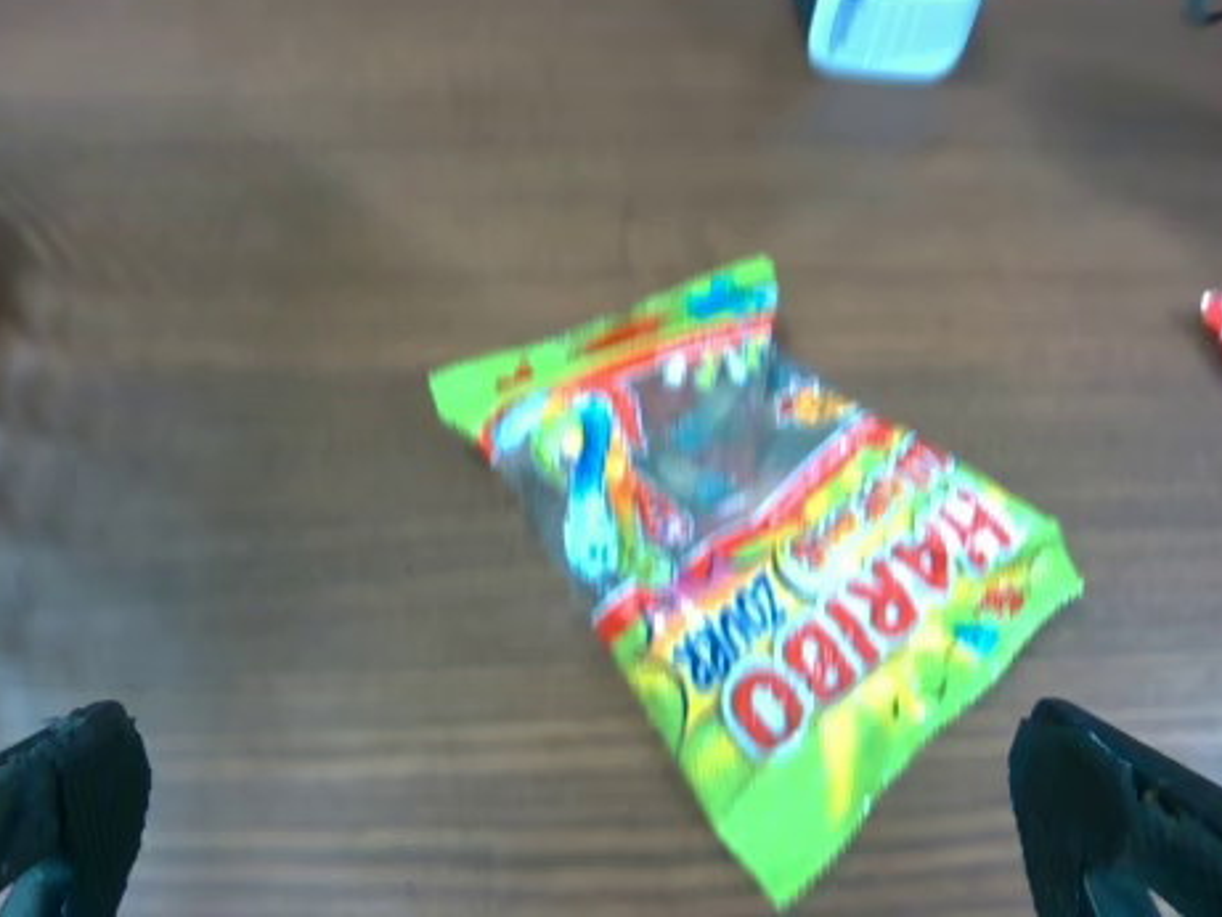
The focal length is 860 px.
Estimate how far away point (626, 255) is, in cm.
37.0
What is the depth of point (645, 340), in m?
0.29
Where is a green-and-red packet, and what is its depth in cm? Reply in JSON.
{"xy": [825, 581], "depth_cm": 24.5}
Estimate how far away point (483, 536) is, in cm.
28.0
